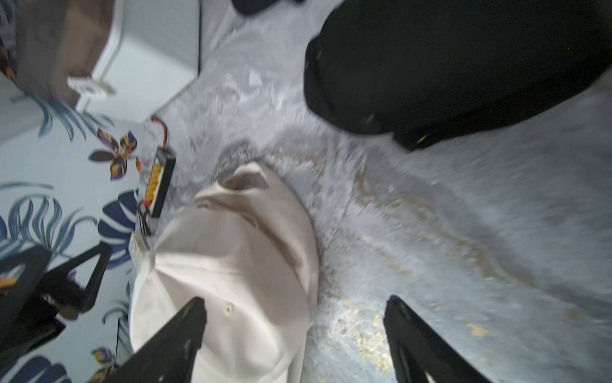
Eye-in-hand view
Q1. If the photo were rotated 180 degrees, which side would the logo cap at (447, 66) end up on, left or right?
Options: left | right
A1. left

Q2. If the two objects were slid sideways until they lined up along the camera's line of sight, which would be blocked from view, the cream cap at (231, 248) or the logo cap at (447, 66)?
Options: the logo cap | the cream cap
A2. the cream cap

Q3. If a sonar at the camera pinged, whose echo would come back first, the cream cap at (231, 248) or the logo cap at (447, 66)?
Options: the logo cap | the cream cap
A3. the logo cap

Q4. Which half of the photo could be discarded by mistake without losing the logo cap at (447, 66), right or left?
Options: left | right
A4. left

